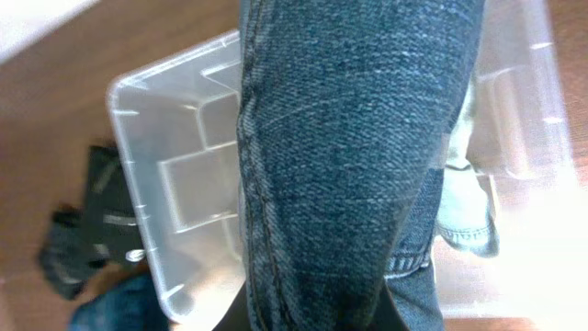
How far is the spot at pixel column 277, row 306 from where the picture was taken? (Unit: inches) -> Around 2.5 inches
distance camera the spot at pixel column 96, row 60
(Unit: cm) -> Around 50.2 centimeters
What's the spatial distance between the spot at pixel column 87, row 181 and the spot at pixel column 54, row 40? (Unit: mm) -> Around 273 millimeters
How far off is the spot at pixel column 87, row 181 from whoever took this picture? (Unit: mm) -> Around 473 millimeters
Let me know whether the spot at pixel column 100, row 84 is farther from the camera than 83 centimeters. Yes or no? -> No
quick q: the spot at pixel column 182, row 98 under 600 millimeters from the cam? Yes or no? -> Yes
